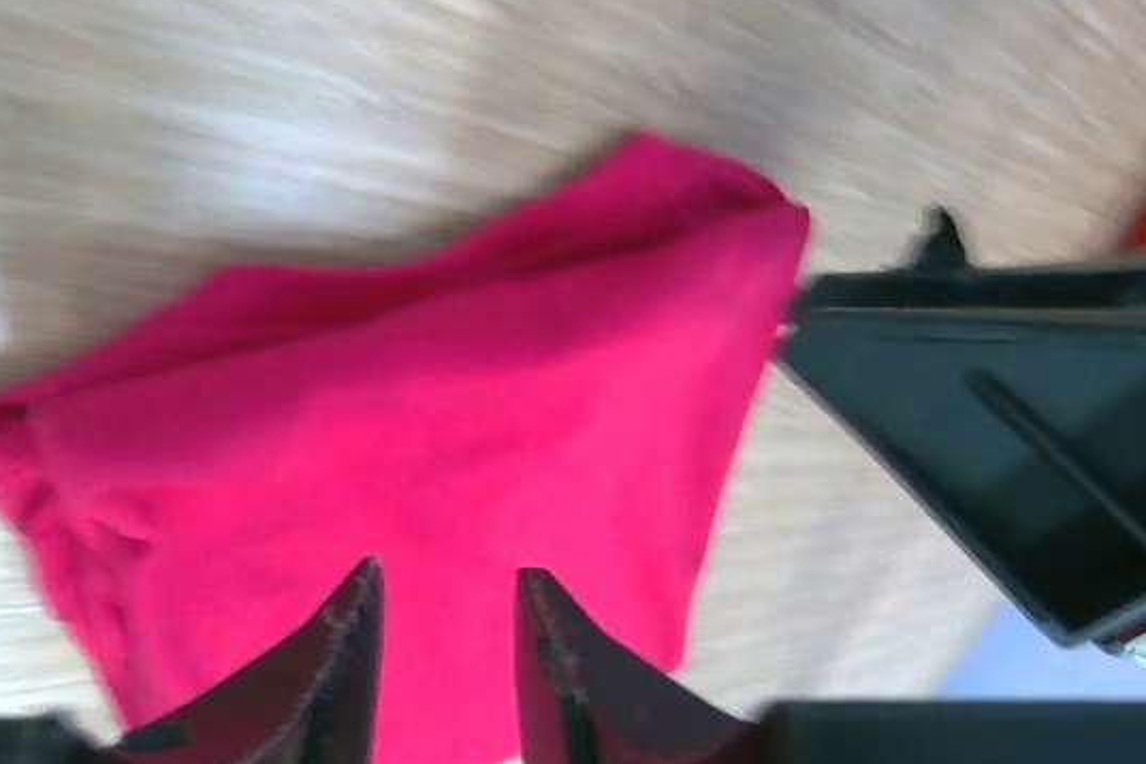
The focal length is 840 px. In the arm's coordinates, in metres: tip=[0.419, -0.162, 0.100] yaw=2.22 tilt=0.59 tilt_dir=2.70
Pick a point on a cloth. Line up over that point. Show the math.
Cloth: at (481, 410)
Going straight down, the gripper lands at: (316, 416)
Gap right in the image ≈ 0.046 m
Gap up in the image ≈ -0.015 m
Image right, in the arm's axes = (cos(yaw), sin(yaw)) = (cos(2.22), sin(2.22)) = (-0.605, 0.797)
Image up, in the arm's axes = (-sin(yaw), cos(yaw)) = (-0.797, -0.605)
Move = gap right × image right + gap up × image up = 0.046 × (-0.605, 0.797) + (-0.015) × (-0.797, -0.605) = (-0.016, 0.046) m
Goal = tip + move = (0.419, -0.162) + (-0.016, 0.046) = (0.403, -0.116) m
Distance to move = √((-0.016)² + 0.046²) = 0.049 m
Already lined up (within 0.02 m)? 0.049 ≥ 0.02, so no
